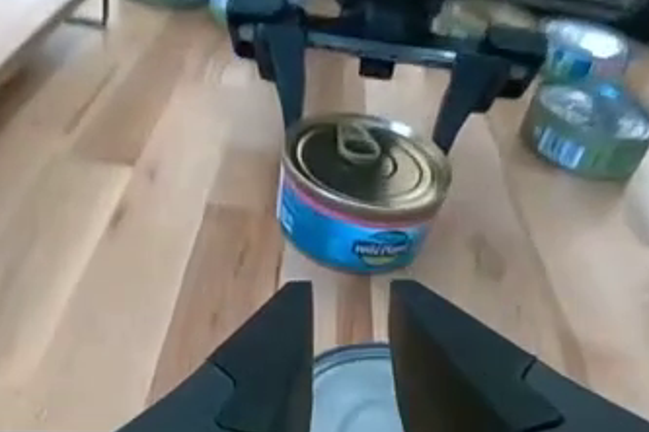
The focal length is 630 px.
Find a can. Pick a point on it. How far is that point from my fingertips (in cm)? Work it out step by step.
Where the fingertips would meet: pixel (359, 313), depth ≈ 11.0 cm
Can: pixel (367, 174), depth ≈ 29.8 cm
Forward = object depth - fingertip depth = 29.8 - 11.0 = 18.8 cm
Right of the fingertips ≈ 2.1 cm
Down from the fingertips ≈ -3.2 cm
Total distance = sqrt(forward^2 + right^2 + down^2) = sqrt(18.8^2 + 2.1^2 + (-3.2)^2) = 19.2 cm
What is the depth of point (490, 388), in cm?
6.7
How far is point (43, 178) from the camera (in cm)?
32.7
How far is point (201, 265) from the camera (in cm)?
29.6
